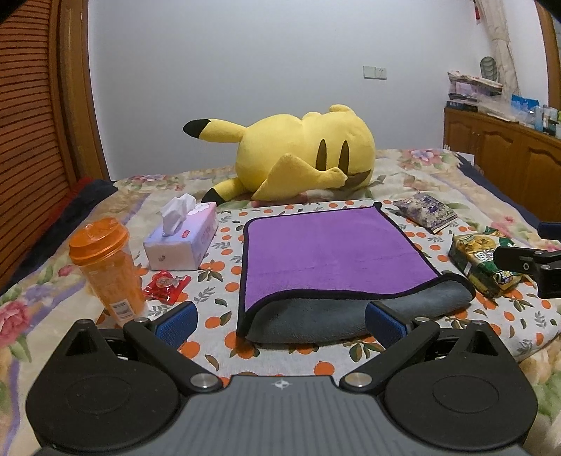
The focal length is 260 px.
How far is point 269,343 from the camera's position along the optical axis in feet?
0.892

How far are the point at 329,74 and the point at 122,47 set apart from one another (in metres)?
1.430

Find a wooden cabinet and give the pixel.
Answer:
[505,151]

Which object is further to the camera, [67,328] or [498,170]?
[498,170]

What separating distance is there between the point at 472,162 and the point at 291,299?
172.5 cm

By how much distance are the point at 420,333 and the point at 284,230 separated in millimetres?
406

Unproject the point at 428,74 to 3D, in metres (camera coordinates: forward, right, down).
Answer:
(1.359, 1.039, -1.205)

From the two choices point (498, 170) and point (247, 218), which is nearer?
point (247, 218)

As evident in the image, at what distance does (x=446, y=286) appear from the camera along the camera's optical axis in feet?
0.936

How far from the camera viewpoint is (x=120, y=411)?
4.0 centimetres

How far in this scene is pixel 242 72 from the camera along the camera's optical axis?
4.455ft

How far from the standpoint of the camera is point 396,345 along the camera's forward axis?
0.076 m

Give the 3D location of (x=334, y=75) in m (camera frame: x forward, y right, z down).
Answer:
(1.396, 0.326, -1.066)

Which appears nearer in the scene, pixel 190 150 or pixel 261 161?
pixel 261 161

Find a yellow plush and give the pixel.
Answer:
[294, 154]

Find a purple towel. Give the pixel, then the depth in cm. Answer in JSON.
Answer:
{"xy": [329, 252], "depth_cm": 41.4}

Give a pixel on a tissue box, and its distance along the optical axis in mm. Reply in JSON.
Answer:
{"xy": [182, 239], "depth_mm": 376}

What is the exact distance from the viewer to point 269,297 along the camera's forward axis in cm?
24.3

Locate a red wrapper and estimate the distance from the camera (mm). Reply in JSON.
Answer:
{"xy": [164, 284], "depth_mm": 348}

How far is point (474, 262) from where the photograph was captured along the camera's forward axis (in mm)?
307

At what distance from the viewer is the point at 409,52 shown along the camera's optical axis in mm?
1285

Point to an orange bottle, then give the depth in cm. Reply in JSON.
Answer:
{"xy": [105, 266], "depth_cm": 23.8}

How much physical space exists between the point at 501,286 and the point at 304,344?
28.6 centimetres
